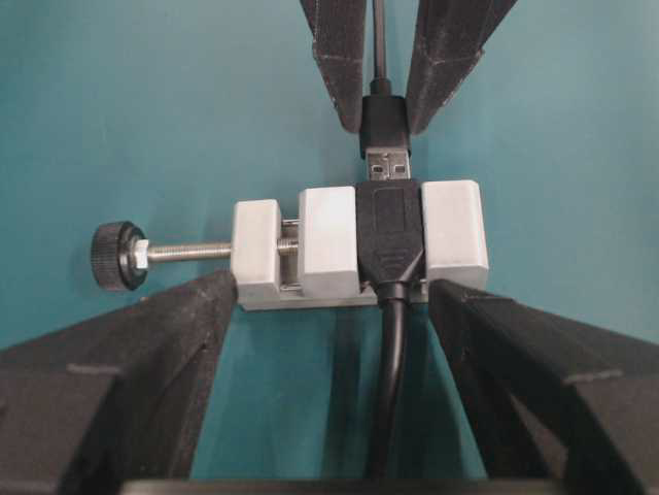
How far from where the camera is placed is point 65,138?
215 mm

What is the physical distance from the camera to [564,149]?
0.622 ft

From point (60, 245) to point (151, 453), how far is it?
0.314 feet

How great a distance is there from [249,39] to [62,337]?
146 millimetres

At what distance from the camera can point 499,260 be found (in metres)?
0.18

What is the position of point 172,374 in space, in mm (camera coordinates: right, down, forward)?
(-27, 24, 120)

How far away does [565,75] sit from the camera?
20.2 cm

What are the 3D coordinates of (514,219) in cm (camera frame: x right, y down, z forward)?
(5.4, -0.7, 18.1)

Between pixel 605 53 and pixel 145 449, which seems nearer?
pixel 145 449

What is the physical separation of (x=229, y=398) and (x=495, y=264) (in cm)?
7.8

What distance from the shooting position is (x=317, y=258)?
0.507ft

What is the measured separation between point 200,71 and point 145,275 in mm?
82

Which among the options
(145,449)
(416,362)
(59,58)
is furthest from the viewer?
(59,58)

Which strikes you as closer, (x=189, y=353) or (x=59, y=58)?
(x=189, y=353)

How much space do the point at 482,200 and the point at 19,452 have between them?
135 millimetres

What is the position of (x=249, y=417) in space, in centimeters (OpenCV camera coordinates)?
(-1.7, 4.3, 16.4)

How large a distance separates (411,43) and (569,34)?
0.05 metres

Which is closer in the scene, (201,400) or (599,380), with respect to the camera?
(599,380)

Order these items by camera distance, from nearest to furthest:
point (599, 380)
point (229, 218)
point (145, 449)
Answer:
1. point (599, 380)
2. point (145, 449)
3. point (229, 218)

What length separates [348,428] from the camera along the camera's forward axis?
160mm

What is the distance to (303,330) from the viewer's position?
0.17 m

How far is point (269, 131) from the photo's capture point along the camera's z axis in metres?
0.21

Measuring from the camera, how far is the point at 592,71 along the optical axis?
7.95 inches
